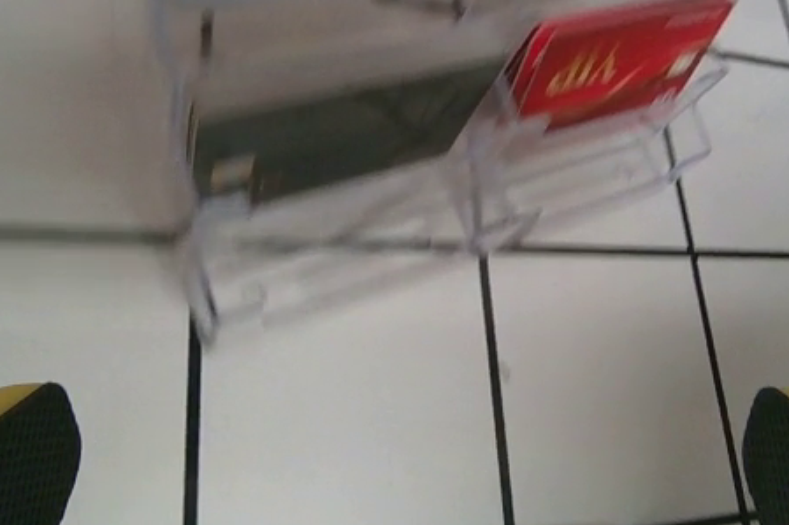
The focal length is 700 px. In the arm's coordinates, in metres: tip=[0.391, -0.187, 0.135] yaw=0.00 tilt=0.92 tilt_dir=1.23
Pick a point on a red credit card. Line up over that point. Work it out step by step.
Red credit card: pixel (615, 57)
Spot straight below the gripper: (233, 434)
Gap right in the picture ≈ 0.100 m
Gap up in the picture ≈ 0.113 m
Picture right, in the arm's axes = (cos(yaw), sin(yaw)) = (cos(0.00), sin(0.00)) = (1.000, 0.000)
Picture up, in the arm's axes = (-sin(yaw), cos(yaw)) = (0.000, 1.000)
Move = gap right * picture right + gap up * picture up = 0.100 * (1.000, 0.000) + 0.113 * (0.000, 1.000) = (0.100, 0.113) m
New position = tip + move = (0.391, -0.187) + (0.100, 0.113) = (0.491, -0.074) m
Length of the move = sqrt(0.100^2 + 0.113^2) = 0.151 m
Lined up before the move (within 0.02 m)? 0.151 >= 0.02, so no
